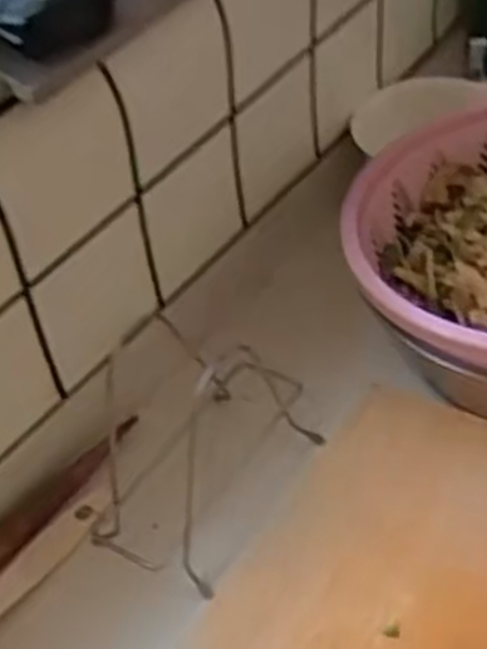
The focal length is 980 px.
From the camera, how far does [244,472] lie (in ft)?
2.107

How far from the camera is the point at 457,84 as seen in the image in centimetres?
82.0

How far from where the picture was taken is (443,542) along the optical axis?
557 millimetres

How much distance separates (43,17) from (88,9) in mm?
25

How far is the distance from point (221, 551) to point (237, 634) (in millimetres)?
64

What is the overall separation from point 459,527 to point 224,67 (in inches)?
12.93

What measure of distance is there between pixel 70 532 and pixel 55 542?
0.011 m

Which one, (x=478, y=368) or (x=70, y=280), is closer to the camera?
(x=478, y=368)

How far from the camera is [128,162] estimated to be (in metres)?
0.606

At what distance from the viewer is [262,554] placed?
0.585 metres

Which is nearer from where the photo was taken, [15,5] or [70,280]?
[15,5]

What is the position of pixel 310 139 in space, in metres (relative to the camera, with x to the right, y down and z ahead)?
(0.053, -0.141, 0.765)

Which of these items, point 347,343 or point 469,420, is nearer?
point 469,420

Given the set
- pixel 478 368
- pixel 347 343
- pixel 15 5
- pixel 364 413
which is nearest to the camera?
pixel 15 5

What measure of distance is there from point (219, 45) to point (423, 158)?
6.80 inches

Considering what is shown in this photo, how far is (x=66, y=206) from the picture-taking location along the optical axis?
61.2 cm

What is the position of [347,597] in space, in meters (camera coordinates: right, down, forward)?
(0.059, 0.155, 0.540)

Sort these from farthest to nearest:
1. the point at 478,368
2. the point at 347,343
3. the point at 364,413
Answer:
1. the point at 347,343
2. the point at 364,413
3. the point at 478,368

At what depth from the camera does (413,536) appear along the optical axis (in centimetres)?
56.1

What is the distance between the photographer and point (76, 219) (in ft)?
2.026

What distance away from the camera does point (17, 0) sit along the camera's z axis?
512 millimetres

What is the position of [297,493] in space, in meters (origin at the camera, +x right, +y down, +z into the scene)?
(0.034, 0.107, 0.611)

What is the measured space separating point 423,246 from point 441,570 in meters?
0.251
